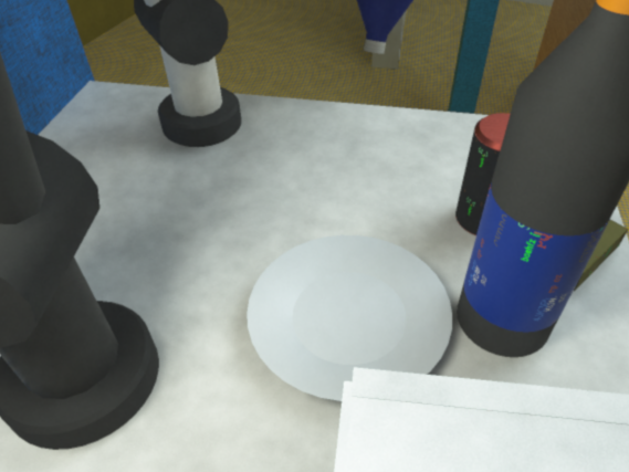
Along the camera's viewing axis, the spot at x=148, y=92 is eighty-one centimetres out.
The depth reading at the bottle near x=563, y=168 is thirty-two centimetres.
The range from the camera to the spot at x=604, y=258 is fifty-three centimetres.
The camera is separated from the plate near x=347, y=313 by fifty centimetres.
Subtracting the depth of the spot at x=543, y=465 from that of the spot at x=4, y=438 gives twenty-three centimetres.
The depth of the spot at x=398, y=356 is forty-six centimetres.
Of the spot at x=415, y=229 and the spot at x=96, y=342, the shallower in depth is the spot at x=96, y=342.
